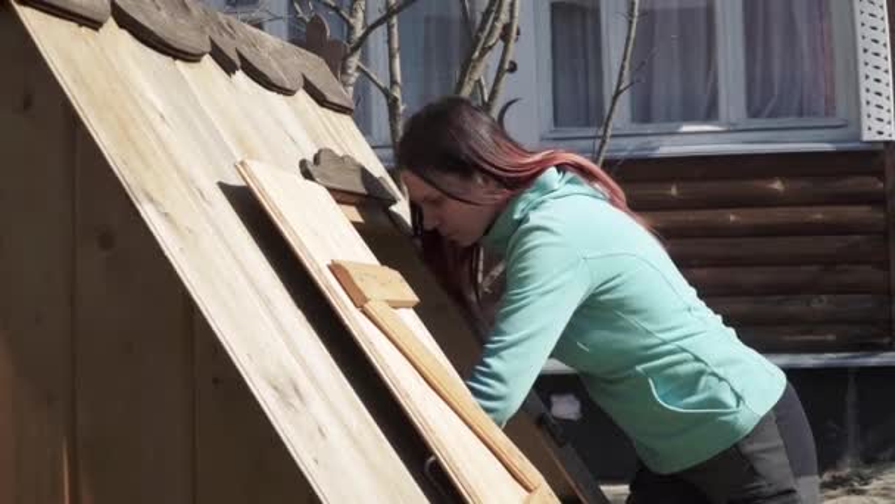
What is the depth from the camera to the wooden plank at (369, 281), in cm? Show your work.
Edge pixels: (329, 266), (419, 301)
Actual size across the line of sight: about 16.6 cm
Size in pixels = sqrt((419 - 329)^2 + (301 - 266)^2) = 97 px
Focal length: about 1450 px
Depth = focal length * actual size / size in pixels = 1450 * 16.6 / 97 = 248.1 cm
